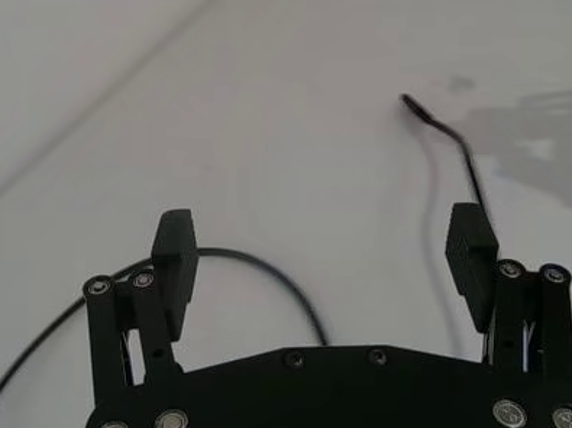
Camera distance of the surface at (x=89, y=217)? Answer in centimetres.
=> 40.9 centimetres
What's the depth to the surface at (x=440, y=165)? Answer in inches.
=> 14.4 inches
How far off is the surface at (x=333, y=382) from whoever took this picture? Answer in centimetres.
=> 10.4 centimetres
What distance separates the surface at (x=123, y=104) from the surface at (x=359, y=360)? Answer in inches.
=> 17.5 inches
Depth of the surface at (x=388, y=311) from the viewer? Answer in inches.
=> 11.8 inches
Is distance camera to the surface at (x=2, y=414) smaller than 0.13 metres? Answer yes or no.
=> no
